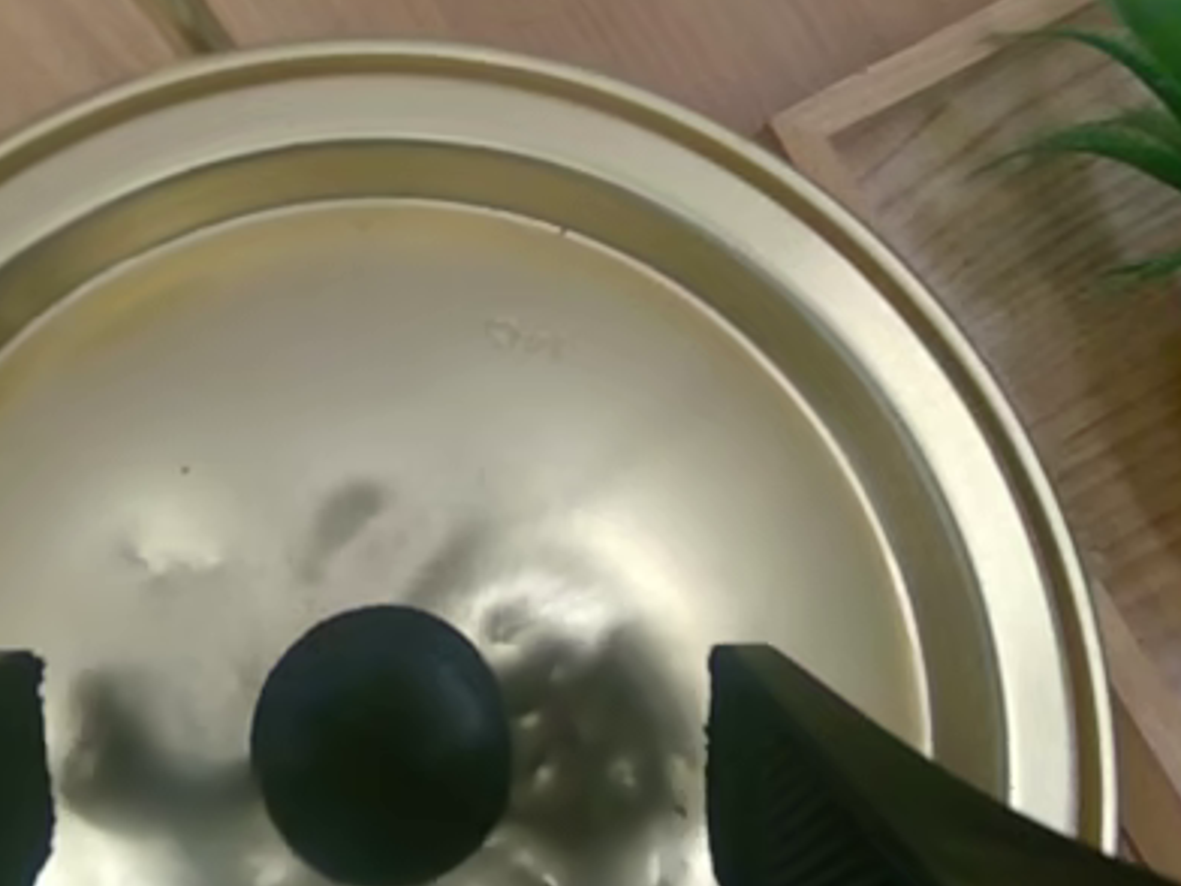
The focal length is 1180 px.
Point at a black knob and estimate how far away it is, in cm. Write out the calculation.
Location: (381, 739)
Opposite edges: (251, 748), (510, 748)
Size in pixels = 510 − 251 = 259 px
Physical size ≈ 2.8 cm
Distance from the camera = focal length × physical size ÷ size in pixels = 1180 × 2.8 ÷ 259 = 12.8 cm
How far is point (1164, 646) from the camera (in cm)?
21.2
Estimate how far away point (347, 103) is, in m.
0.147
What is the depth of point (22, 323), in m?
0.143
